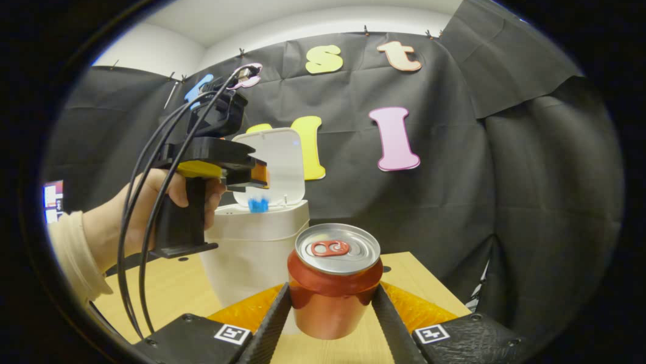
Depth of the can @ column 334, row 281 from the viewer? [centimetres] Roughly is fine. about 9 centimetres
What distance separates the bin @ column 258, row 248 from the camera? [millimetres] about 267 millimetres
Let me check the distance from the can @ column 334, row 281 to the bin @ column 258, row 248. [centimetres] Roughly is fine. about 21 centimetres
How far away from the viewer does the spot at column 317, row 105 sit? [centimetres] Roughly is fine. about 82 centimetres
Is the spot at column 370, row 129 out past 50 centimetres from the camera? yes
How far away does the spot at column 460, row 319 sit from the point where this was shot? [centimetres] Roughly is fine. about 5 centimetres
